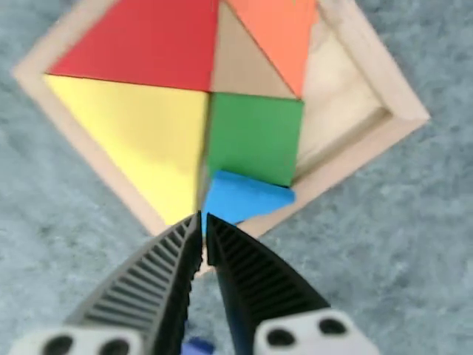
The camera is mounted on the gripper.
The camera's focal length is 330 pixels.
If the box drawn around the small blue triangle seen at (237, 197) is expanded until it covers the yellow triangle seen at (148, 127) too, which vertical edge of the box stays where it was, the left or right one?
right

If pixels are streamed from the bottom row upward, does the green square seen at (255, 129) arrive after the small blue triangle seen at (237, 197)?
yes

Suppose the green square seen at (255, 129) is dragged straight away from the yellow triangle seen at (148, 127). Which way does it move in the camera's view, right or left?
right

